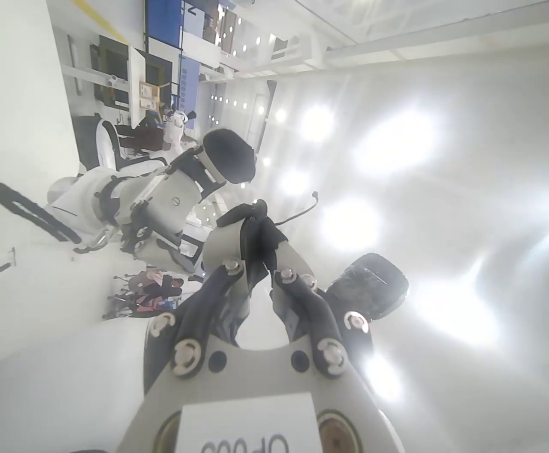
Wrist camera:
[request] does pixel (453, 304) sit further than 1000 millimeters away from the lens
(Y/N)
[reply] Y
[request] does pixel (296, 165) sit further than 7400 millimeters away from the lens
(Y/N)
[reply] N
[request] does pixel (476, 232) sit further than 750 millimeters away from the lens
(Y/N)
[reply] Y
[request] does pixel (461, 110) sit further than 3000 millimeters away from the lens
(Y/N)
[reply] N
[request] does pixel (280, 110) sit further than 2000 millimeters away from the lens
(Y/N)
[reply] Y
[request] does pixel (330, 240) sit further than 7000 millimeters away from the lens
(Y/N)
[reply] N
